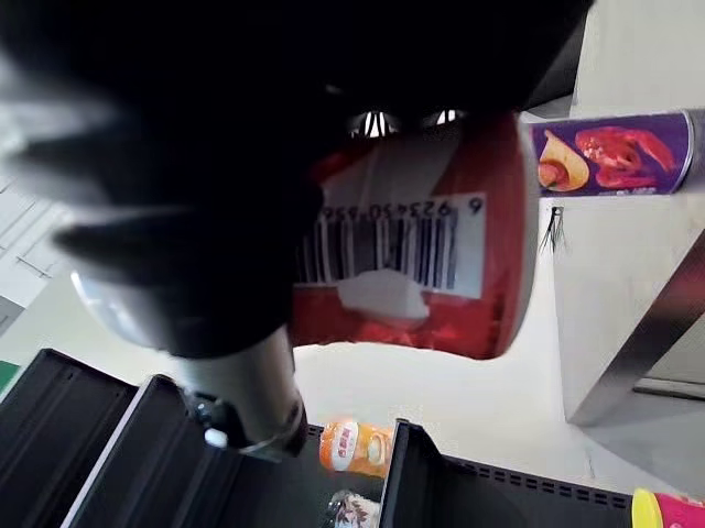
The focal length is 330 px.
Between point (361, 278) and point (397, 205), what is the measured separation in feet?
0.063

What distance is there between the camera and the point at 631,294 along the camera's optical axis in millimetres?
324

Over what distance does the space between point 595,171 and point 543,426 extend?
595 millimetres

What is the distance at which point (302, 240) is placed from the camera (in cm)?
7.4

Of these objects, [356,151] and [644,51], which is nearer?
[356,151]

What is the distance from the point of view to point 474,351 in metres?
0.078

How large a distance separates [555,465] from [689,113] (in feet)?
2.053

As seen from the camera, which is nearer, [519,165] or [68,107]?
[68,107]

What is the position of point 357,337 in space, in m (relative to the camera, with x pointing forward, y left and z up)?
(0.084, -0.004, -0.015)

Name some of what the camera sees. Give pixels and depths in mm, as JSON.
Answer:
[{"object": "gum canister", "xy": [419, 253], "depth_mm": 74}]

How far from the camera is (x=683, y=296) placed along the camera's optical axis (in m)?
0.259

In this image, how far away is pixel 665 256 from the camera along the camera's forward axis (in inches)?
9.76

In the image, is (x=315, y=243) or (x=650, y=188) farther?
(x=650, y=188)

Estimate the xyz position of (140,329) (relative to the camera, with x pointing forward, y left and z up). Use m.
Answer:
(0.065, 0.039, -0.010)

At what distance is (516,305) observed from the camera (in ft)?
0.236

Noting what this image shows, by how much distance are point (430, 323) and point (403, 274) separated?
0.013m

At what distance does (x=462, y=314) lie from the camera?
75 mm

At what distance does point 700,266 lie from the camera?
0.738ft
